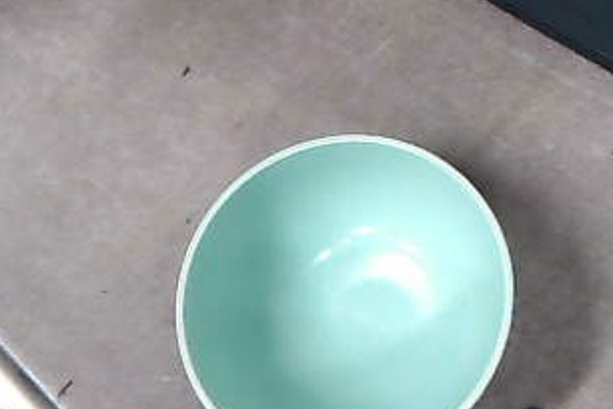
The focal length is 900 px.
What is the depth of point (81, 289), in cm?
41.6
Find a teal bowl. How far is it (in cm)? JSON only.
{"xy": [345, 305], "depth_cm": 36.6}
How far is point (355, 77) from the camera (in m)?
0.40
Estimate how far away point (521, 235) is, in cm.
35.5
